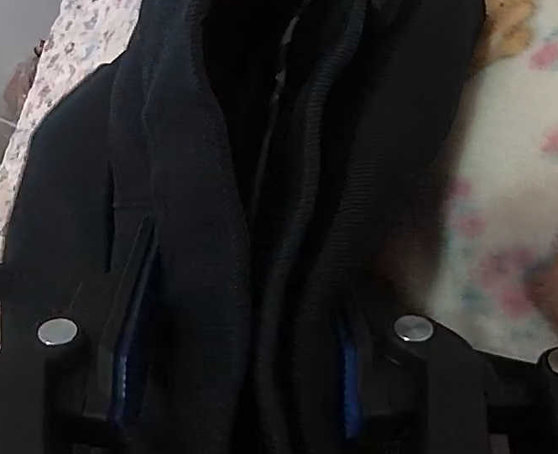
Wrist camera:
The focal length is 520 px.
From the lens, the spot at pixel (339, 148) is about 97 mm away.
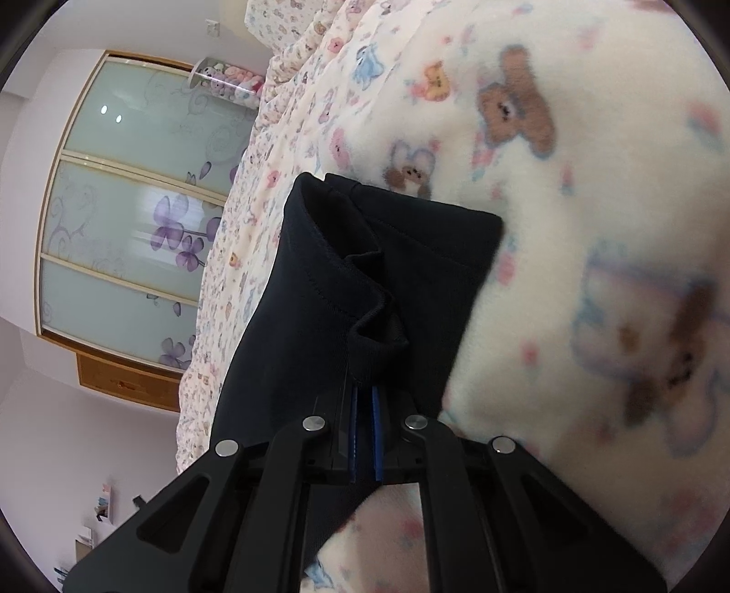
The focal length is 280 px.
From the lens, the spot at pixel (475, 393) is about 73 mm away.
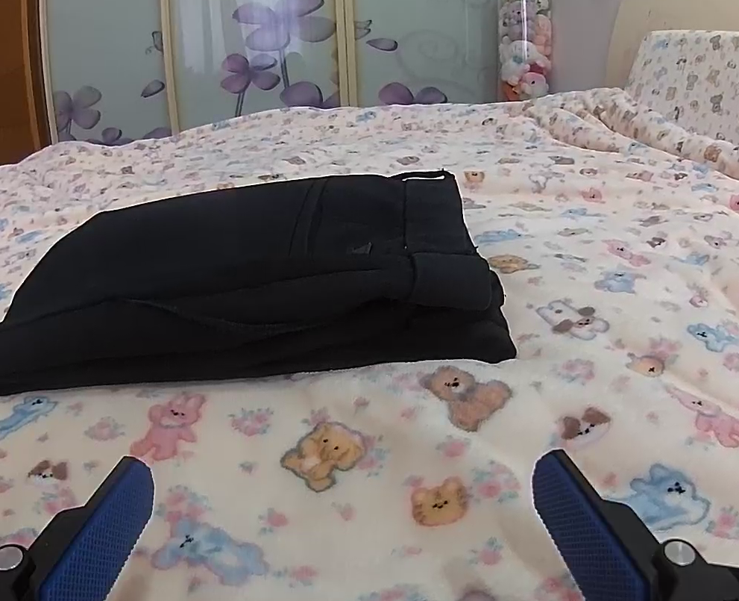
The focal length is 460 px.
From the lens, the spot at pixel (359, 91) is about 2065 mm away.
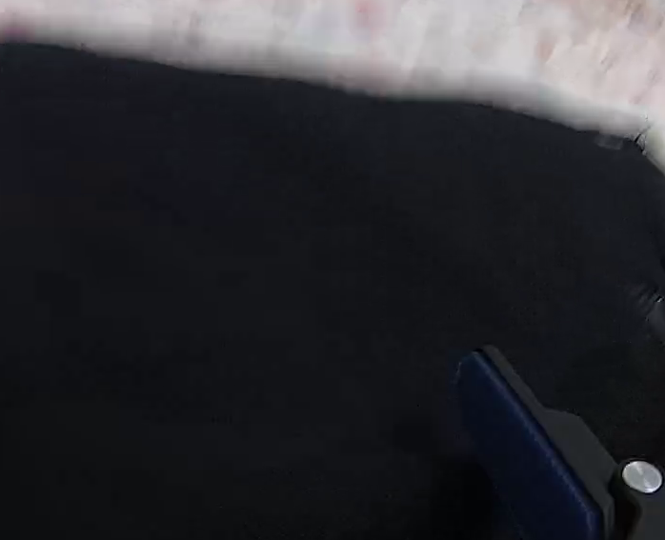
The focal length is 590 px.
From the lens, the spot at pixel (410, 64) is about 400 mm away.
